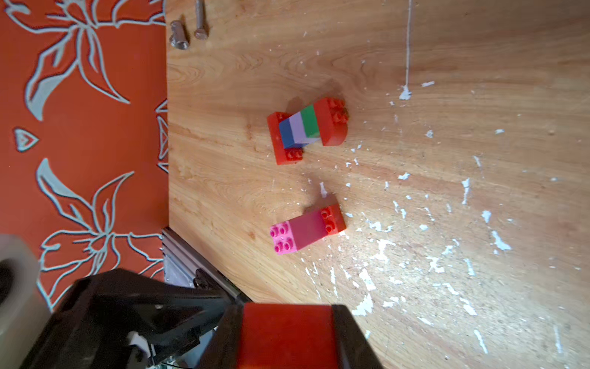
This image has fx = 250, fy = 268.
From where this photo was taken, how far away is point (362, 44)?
About 10.7 in

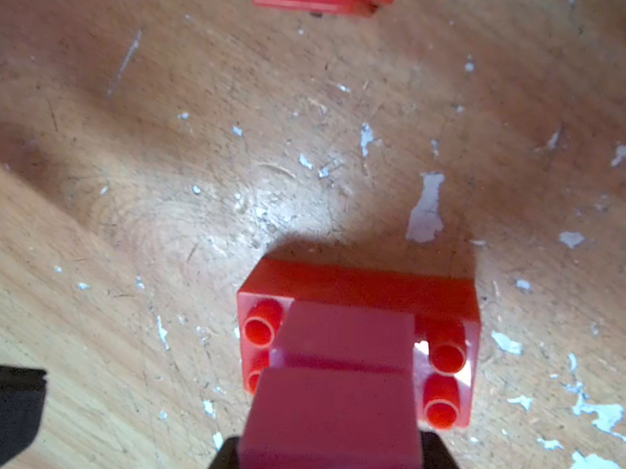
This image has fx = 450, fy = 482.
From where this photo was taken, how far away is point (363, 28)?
About 4.3 in

